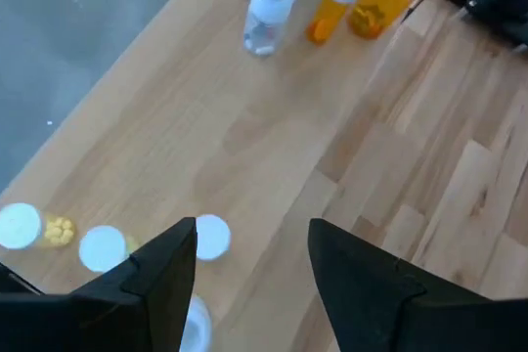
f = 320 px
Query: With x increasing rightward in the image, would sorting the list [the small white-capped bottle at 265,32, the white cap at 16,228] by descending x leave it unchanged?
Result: Yes.
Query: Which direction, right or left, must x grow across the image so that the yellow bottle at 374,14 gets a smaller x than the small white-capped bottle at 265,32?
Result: Left.
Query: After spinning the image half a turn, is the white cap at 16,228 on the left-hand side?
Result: No.
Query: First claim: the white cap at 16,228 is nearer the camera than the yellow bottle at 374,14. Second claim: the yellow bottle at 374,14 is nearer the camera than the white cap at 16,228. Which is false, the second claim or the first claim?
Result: The second claim.
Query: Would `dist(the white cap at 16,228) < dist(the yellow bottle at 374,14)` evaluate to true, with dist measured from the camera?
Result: Yes.
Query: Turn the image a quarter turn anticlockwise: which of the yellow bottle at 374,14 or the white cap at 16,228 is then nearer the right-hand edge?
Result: The white cap.
